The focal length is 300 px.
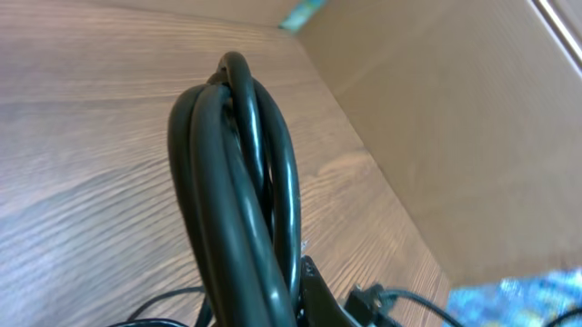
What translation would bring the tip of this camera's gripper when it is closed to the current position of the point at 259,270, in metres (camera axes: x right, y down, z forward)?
(-0.005, -0.012, -0.036)

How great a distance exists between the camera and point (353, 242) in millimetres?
563

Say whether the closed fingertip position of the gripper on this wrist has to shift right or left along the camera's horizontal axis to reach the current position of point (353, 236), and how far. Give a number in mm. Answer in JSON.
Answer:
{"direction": "right", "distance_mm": 120}

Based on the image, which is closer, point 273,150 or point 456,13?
point 273,150

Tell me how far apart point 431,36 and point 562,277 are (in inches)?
22.76

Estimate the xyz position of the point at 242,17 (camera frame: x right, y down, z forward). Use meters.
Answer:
(-0.109, -0.323, 0.649)

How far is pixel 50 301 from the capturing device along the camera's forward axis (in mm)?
251

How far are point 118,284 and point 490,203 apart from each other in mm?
703

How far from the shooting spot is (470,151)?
2.097ft

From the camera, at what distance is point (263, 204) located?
0.264 feet

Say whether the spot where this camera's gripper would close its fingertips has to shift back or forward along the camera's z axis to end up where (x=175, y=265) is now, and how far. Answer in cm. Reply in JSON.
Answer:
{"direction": "forward", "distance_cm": 23.6}

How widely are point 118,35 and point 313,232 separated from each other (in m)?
0.42

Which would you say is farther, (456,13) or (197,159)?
(456,13)

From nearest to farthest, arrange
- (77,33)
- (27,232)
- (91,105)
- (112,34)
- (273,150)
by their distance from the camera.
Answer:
1. (273,150)
2. (27,232)
3. (91,105)
4. (77,33)
5. (112,34)

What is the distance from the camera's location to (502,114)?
1.931 feet

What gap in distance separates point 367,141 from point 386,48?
9.01 inches

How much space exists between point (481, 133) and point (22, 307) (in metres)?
0.75

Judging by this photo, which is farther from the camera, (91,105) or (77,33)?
(77,33)

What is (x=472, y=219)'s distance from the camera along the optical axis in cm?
67.4

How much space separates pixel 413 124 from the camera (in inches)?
27.36

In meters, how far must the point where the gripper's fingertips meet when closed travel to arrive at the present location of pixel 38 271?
0.28

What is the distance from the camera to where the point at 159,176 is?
367 millimetres

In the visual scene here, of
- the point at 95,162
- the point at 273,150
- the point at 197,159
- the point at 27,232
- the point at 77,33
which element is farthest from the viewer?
the point at 77,33

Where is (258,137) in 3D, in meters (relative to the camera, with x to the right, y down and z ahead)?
(-0.009, -0.007, 0.081)

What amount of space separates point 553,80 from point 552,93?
0.02 m

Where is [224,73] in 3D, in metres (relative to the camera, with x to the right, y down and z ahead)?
(-0.021, -0.028, 0.091)

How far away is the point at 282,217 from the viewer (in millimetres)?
79
